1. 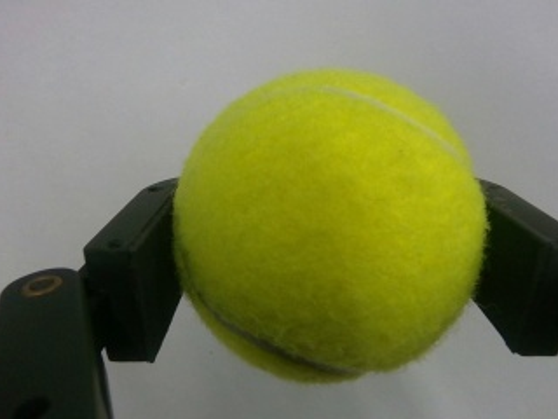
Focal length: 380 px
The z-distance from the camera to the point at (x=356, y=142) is 2.7 inches.
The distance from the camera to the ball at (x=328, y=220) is 2.6 inches.
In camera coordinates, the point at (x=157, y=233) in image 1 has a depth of 3.2 inches.
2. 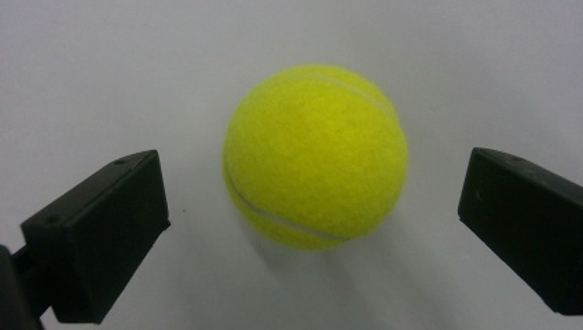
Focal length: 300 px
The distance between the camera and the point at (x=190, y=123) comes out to 6.0 inches.
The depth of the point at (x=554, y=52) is 6.1 inches.
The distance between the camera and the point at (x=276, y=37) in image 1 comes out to 8.2 inches.
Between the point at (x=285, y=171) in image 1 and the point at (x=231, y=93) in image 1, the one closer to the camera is the point at (x=285, y=171) in image 1.
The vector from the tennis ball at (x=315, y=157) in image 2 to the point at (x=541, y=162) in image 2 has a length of 5.2 inches.
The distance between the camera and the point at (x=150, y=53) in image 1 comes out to 8.2 inches.
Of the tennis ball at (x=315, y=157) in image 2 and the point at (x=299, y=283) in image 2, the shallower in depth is the tennis ball at (x=315, y=157) in image 2.
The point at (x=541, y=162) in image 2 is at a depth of 5.7 inches.
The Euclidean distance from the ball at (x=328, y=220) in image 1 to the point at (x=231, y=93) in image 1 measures 6.1 inches.
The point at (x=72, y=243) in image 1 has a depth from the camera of 7.6 inches.
